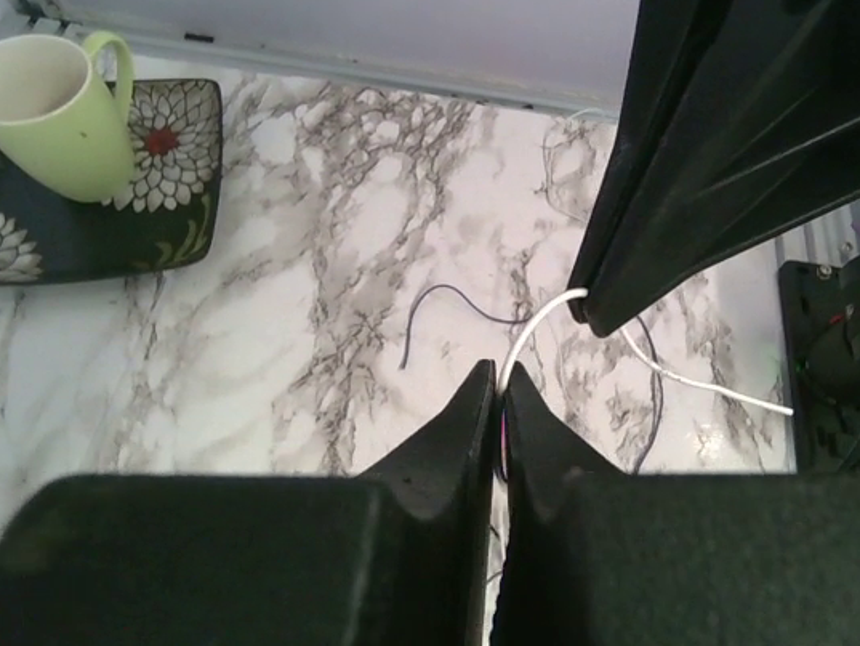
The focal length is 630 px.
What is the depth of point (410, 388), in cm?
46.1
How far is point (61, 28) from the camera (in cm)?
61.3
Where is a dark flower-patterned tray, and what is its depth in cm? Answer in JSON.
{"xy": [157, 225], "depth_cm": 49.1}
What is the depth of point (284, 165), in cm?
54.1
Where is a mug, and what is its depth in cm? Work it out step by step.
Position in the image: (61, 124)
Endpoints: (64, 39), (64, 196)
Apparent size = 196 - 39 = 157 px
True size ≈ 11.3 cm
Distance = focal length × true size / apparent size = 630 × 11.3 / 157 = 45.3 cm
